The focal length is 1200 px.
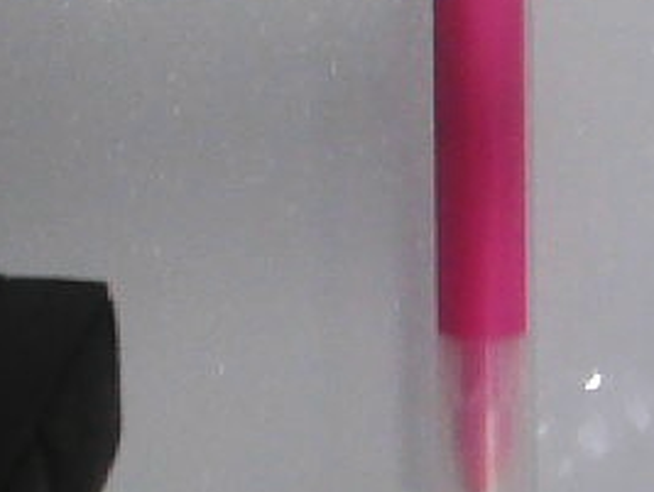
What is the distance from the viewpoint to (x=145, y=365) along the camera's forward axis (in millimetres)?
226

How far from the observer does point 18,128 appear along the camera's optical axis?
22.4cm

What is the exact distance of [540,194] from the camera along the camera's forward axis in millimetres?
215

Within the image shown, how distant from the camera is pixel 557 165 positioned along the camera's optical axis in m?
0.215

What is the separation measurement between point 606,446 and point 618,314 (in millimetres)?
24

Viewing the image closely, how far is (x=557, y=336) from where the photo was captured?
21.8cm

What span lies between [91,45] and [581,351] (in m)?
0.104

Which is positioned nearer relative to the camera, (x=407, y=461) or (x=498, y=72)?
(x=498, y=72)

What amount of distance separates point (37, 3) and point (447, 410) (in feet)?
0.340

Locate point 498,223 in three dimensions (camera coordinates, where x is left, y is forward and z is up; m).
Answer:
(-0.029, 0.204, 0.004)

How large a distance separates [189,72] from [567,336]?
0.274 feet

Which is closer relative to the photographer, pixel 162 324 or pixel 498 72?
pixel 498 72

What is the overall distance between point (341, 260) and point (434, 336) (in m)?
0.022

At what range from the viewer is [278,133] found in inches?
8.63

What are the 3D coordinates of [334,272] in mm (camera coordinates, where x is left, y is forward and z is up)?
(-1, 221, -5)

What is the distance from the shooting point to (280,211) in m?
0.221

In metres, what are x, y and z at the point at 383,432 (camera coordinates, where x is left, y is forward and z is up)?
(-0.010, 0.223, -0.033)

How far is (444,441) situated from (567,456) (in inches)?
0.88

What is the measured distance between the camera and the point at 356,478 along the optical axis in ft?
0.735

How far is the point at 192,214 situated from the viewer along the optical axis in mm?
222
